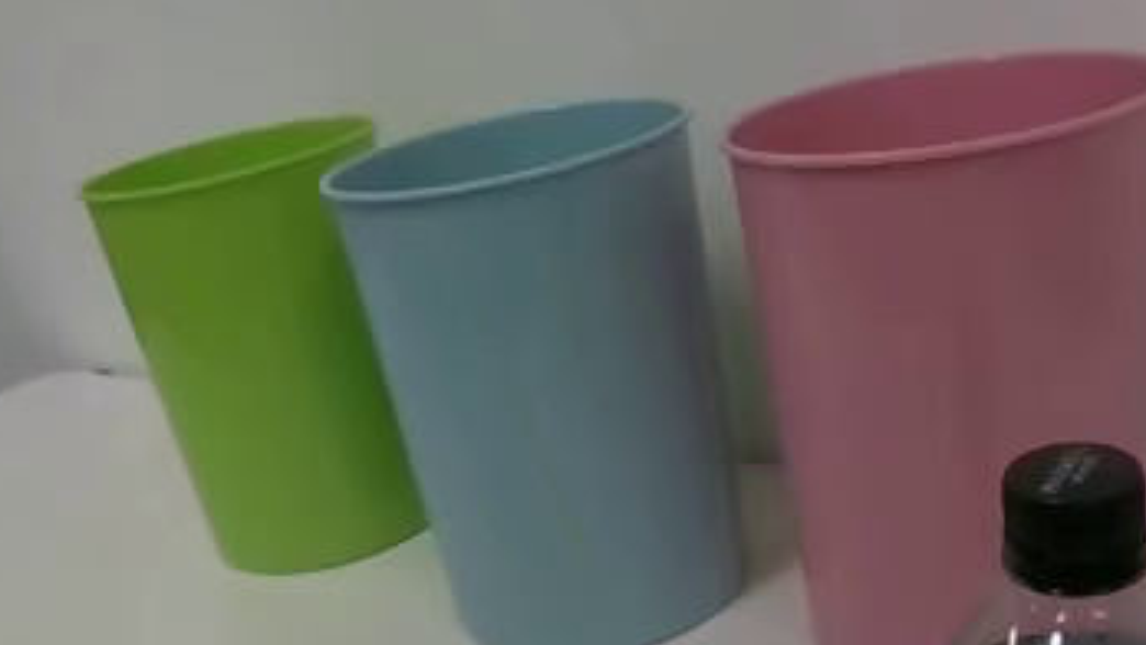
1. Is the light blue bin @ [545, 337] wider than a width of 40cm? True or false?
False
2. Is the light blue bin @ [545, 337] on the right-hand or left-hand side of the pink bin @ [917, 284] in this picture?
left
